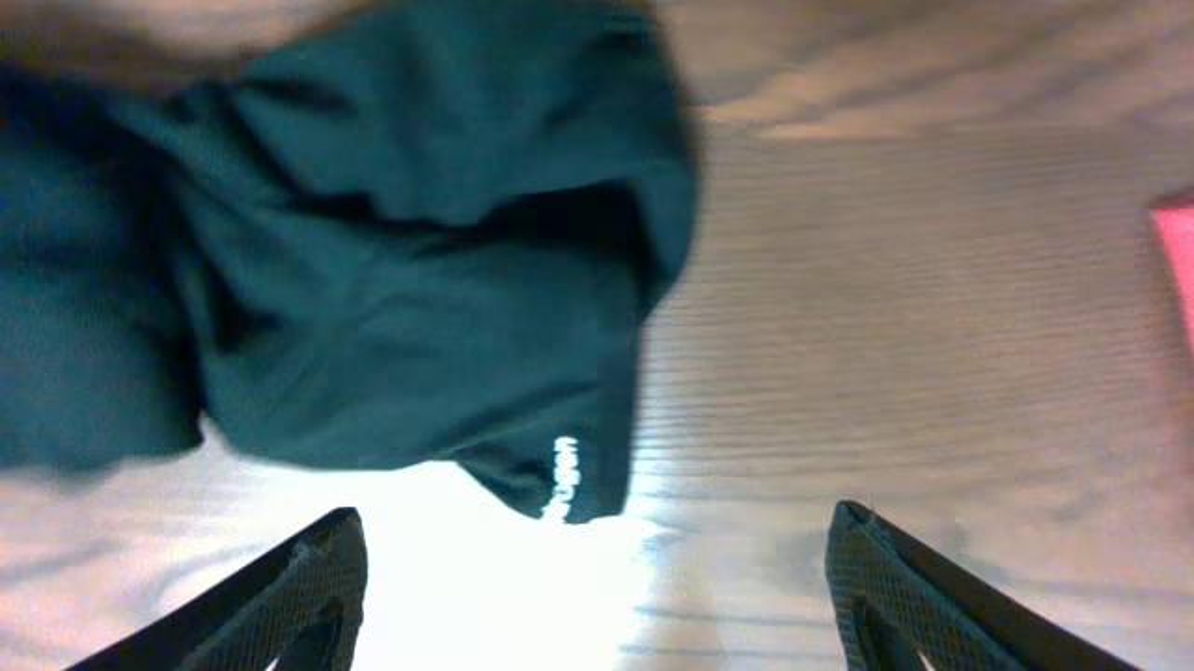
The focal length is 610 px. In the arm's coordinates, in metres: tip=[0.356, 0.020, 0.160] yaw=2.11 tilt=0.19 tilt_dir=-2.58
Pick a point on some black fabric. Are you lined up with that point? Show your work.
Black fabric: pixel (379, 226)
Where the gripper would land: (595, 328)
Offset right in the image ≈ -0.088 m
Offset up in the image ≈ 0.040 m
Image right, in the arm's axes = (cos(yaw), sin(yaw)) = (cos(2.11), sin(2.11)) = (-0.513, 0.858)
Image up, in the arm's axes = (-sin(yaw), cos(yaw)) = (-0.858, -0.513)
Move = offset right × image right + offset up × image up = -0.088 × (-0.513, 0.858) + 0.040 × (-0.858, -0.513) = (0.011, -0.096) m
New position = tip + move = (0.356, 0.020) + (0.011, -0.096) = (0.367, -0.076) m
Distance to move = √(0.011² + (-0.096)²) = 0.097 m
Lined up (within 0.02 m)? 0.097 ≥ 0.02, so no
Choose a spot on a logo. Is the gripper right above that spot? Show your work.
Logo: pixel (556, 506)
Where the gripper would land: (595, 328)
Offset right in the image ≈ -0.017 m
Offset up in the image ≈ -0.087 m
Image right, in the arm's axes = (cos(yaw), sin(yaw)) = (cos(2.11), sin(2.11)) = (-0.513, 0.858)
Image up, in the arm's axes = (-sin(yaw), cos(yaw)) = (-0.858, -0.513)
Move = offset right × image right + offset up × image up = -0.017 × (-0.513, 0.858) + (-0.087) × (-0.858, -0.513) = (0.083, 0.030) m
New position = tip + move = (0.356, 0.020) + (0.083, 0.030) = (0.439, 0.050) m
Distance to move = √(0.083² + 0.030²) = 0.088 m
Lined up (within 0.02 m)? 0.088 ≥ 0.02, so no
